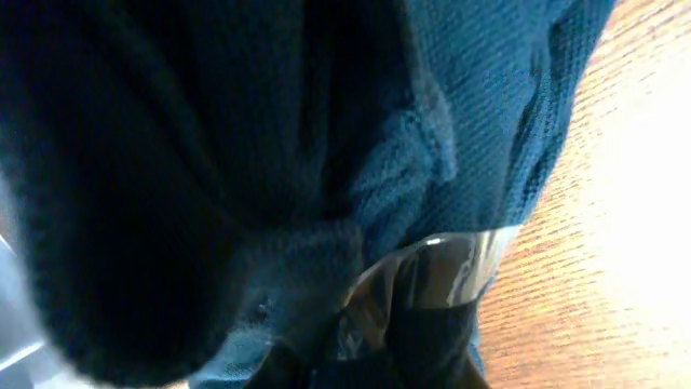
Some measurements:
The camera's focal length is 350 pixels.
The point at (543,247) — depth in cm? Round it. 11 cm
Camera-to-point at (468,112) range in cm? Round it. 8 cm
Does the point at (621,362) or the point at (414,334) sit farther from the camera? the point at (621,362)
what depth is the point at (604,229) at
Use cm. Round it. 10 cm
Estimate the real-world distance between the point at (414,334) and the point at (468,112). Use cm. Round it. 5 cm
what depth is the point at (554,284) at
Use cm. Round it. 11 cm
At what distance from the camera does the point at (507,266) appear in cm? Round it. 12 cm
